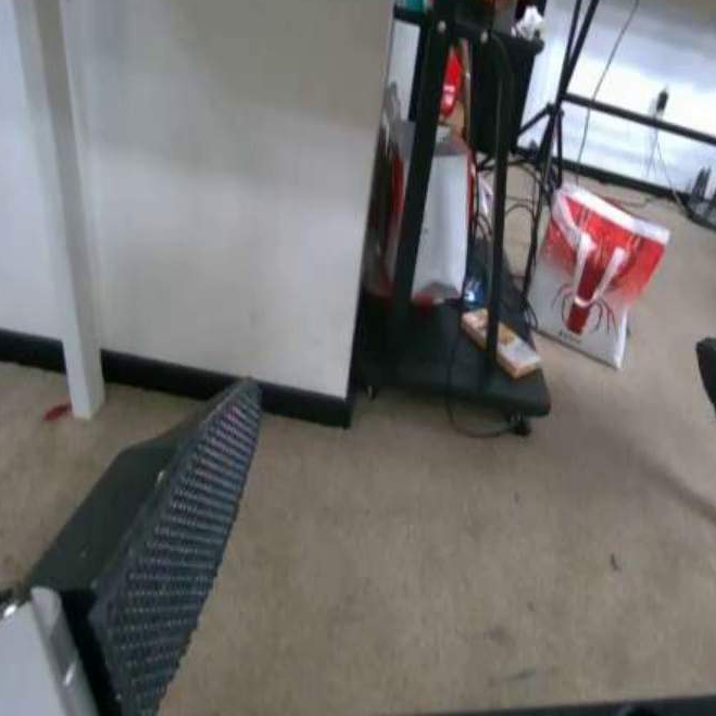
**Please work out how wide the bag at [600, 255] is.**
I'd estimate 256 millimetres.

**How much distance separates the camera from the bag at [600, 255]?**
I'd estimate 1303 millimetres.

